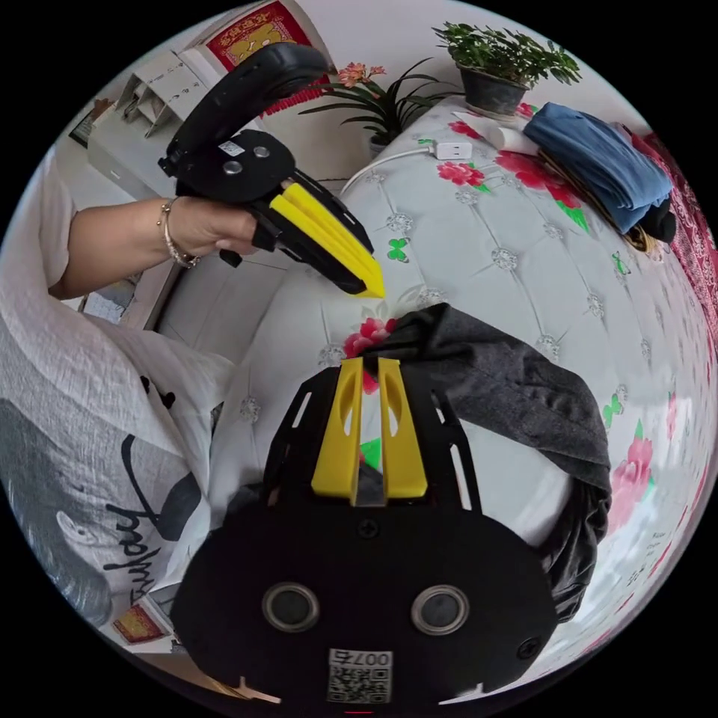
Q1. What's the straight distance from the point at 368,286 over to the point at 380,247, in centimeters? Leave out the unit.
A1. 8.9

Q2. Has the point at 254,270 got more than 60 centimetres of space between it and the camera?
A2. yes

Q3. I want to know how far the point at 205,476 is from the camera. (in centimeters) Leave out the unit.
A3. 20.0

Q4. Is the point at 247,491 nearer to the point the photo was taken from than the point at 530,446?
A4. no

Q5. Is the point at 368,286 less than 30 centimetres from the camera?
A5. yes

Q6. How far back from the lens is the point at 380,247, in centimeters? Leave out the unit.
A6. 20.1

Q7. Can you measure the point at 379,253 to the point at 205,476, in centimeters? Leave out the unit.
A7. 33.7

